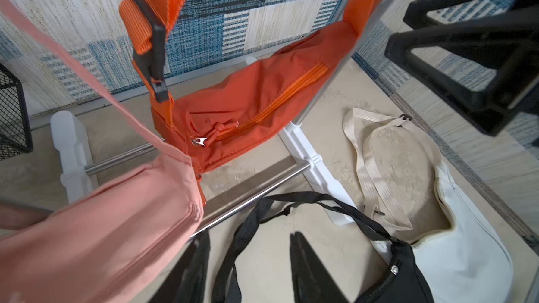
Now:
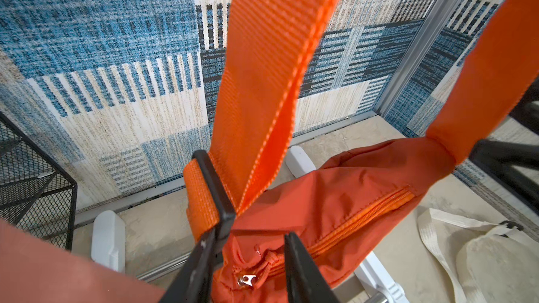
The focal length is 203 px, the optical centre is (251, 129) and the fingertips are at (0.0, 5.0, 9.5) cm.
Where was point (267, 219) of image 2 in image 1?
[217, 101]
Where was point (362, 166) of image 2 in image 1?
[293, 50]
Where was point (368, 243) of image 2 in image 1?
[292, 109]
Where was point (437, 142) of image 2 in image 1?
[349, 25]
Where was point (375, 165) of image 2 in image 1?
[304, 48]
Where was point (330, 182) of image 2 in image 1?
[269, 66]
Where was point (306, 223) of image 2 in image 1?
[249, 102]
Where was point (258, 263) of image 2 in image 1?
[209, 130]
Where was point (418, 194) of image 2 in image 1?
[331, 67]
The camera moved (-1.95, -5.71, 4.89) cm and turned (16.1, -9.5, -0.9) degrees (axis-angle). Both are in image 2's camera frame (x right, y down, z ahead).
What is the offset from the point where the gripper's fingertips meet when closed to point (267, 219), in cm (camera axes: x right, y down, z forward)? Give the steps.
Same point in image 1: (217, 101)
Lens distortion: small, but non-square pixels can throw off triangulation
Depth ≈ 24.3 cm
Right of the camera ≈ 2.0 cm
Down from the camera ≈ 10.1 cm
Offset = (right, down, depth) − fingertips = (2.0, 10.1, 24.3) − (0.0, 5.0, 9.5) = (2.0, 5.1, 14.8) cm
Between the fingers? no
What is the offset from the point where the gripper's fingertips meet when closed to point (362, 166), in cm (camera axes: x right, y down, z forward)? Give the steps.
Same point in image 1: (293, 50)
Lens distortion: small, but non-square pixels can throw off triangulation
Depth ≈ 22.9 cm
Right of the camera ≈ 12.6 cm
Down from the camera ≈ 3.9 cm
Offset = (right, down, depth) − fingertips = (12.6, 3.9, 22.9) − (0.0, 5.0, 9.5) = (12.6, -1.1, 13.4) cm
Between the fingers? no
